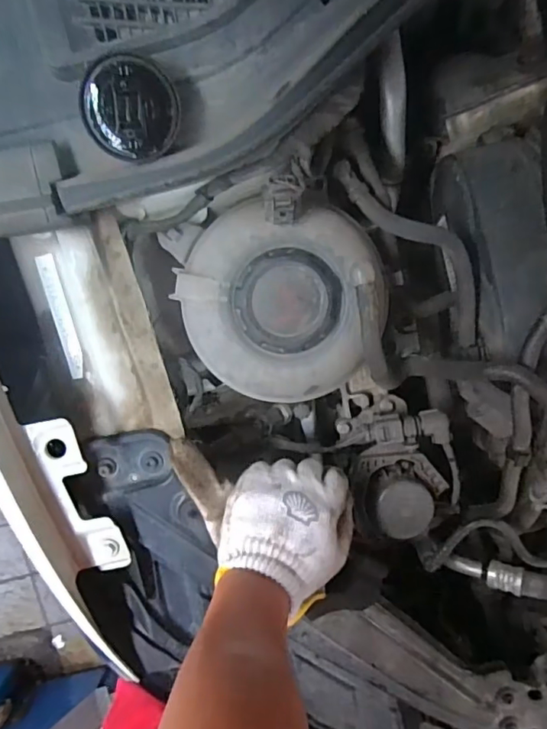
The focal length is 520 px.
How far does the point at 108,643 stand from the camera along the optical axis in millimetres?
481

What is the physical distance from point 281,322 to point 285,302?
16mm

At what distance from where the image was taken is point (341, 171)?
0.432 metres

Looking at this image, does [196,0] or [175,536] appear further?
[175,536]

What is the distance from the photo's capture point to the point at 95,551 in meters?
0.471

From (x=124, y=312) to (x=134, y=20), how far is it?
20.7cm

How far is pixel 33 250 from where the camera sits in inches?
17.04

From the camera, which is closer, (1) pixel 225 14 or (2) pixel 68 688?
(1) pixel 225 14

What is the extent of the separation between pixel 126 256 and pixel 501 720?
58.6 centimetres

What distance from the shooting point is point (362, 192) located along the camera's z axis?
1.423ft

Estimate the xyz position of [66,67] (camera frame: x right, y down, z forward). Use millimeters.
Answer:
(-135, -194, 339)

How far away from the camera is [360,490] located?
52.9 centimetres

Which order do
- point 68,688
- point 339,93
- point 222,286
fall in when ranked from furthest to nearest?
1. point 68,688
2. point 222,286
3. point 339,93

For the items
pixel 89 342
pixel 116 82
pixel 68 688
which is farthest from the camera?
pixel 68 688

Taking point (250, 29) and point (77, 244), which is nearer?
point (250, 29)

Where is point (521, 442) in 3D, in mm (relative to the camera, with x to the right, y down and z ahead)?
(219, 68, 458)

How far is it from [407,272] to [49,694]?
1.521 metres

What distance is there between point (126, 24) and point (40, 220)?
14.0cm

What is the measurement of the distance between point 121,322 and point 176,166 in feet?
0.486

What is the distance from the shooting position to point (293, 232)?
1.328 ft

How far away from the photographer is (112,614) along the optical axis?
489 millimetres

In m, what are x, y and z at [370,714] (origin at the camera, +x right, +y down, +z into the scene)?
(0.102, 0.365, 0.543)

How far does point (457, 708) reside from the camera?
1.737 feet
